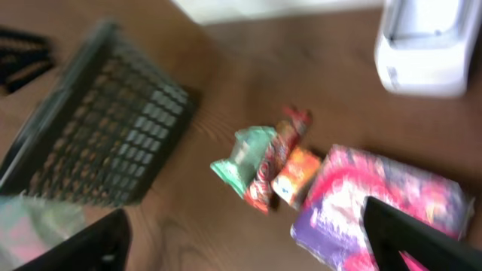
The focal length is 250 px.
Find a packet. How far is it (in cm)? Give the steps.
Location: (235, 168)
Edge pixels: (226, 182), (257, 126)
Size in pixels = sqrt((257 - 226)^2 + (182 - 126)^2) = 64 px
Physical size: about 11.3 cm
Depth = focal length * physical size / size in pixels = 250 * 11.3 / 64 = 44.1 cm
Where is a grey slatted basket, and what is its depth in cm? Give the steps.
Location: (93, 147)
Edge pixels: (55, 199), (154, 65)
Size in pixels = sqrt((154 - 55)^2 + (199 - 65)^2) = 167 px
Physical size: about 33.8 cm
Depth = focal length * physical size / size in pixels = 250 * 33.8 / 167 = 50.6 cm
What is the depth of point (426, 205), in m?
0.213
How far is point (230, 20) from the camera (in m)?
0.770
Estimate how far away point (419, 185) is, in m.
0.224
